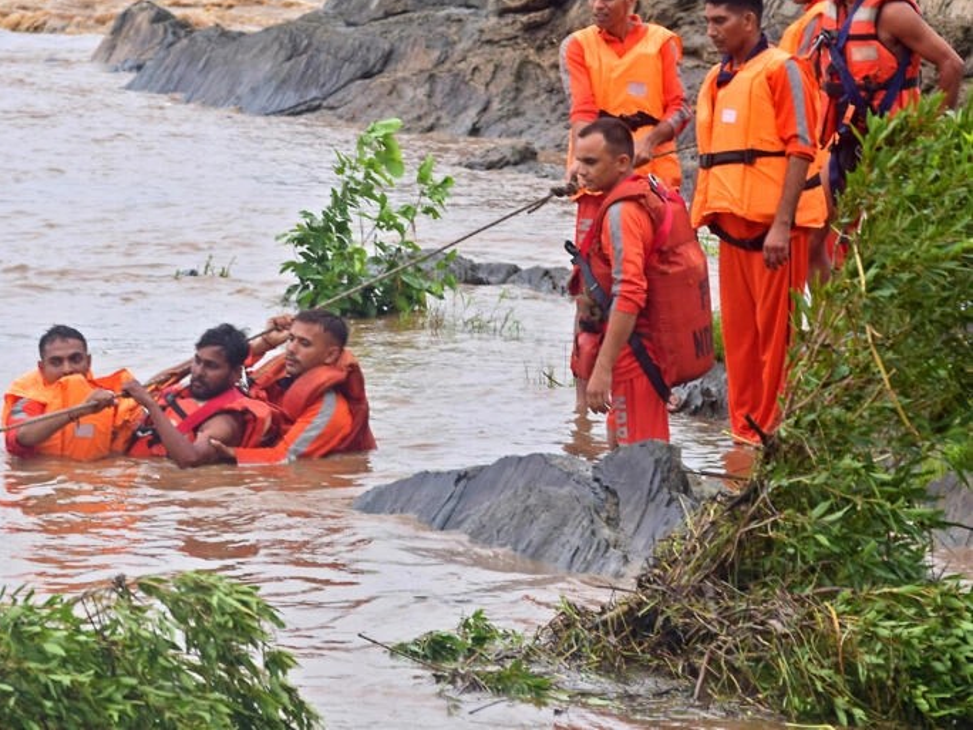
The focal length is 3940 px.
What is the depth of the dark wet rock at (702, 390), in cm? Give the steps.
Opposite edges: (673, 390), (727, 390)
True span ≈ 25.8 cm
Apparent span = 727 - 673 = 54 px
Depth = focal length · true span / apparent span = 3940 · 25.8 / 54 = 1882.4 cm
